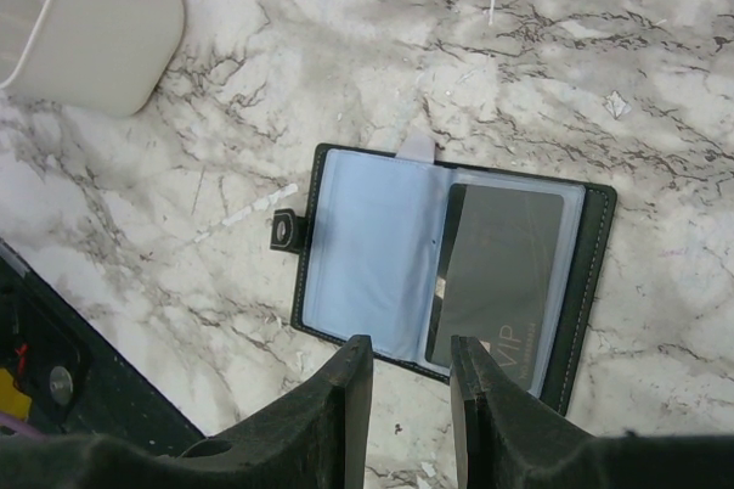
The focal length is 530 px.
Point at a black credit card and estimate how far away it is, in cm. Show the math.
Position in the image: (502, 225)
Edge pixels: (438, 276), (547, 292)
Size in pixels = sqrt((547 - 438)^2 + (292 - 276)^2) = 110 px
Physical size: about 5.1 cm
Distance from the camera = focal length * physical size / size in pixels = 530 * 5.1 / 110 = 24.6 cm
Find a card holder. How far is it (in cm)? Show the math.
Position in the image: (384, 276)
Edge pixels: (408, 367), (456, 165)
Size in pixels = sqrt((456 - 408)^2 + (367 - 165)^2) = 208 px
Physical size: about 10.0 cm
Distance from the camera = focal length * physical size / size in pixels = 530 * 10.0 / 208 = 25.5 cm
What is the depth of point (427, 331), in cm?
25.2
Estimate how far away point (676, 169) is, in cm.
20.9
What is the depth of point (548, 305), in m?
0.22
